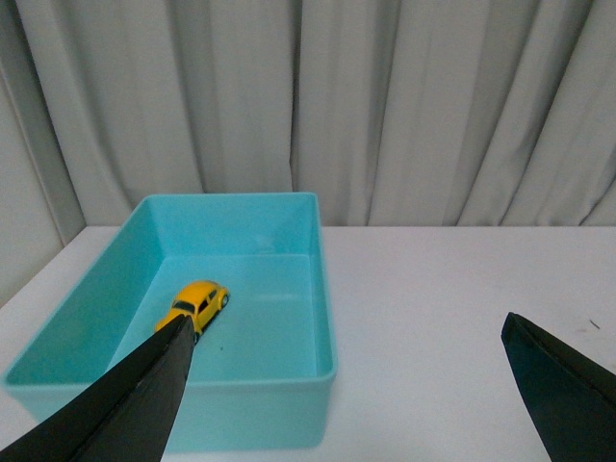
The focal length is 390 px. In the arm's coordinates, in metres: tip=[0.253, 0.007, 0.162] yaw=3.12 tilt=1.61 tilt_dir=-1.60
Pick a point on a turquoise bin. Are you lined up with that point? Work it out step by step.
Turquoise bin: pixel (326, 319)
Spot straight below the gripper: below the picture
Offset right in the picture ~ 0.010 m
Offset up in the picture ~ 0.166 m
Picture right, in the arm's axes = (cos(yaw), sin(yaw)) = (cos(3.12), sin(3.12)) = (-1.000, 0.022)
Picture up, in the arm's axes = (-sin(yaw), cos(yaw)) = (-0.022, -1.000)
Move = offset right * picture right + offset up * picture up = 0.010 * (-1.000, 0.022) + 0.166 * (-0.022, -1.000) = (-0.014, -0.166) m
New position = tip + move = (0.253, 0.007) + (-0.014, -0.166) = (0.239, -0.159) m
Distance to move = sqrt((-0.014)**2 + (-0.166)**2) = 0.167 m
Lined up (within 0.02 m)? 0.167 >= 0.02, so no
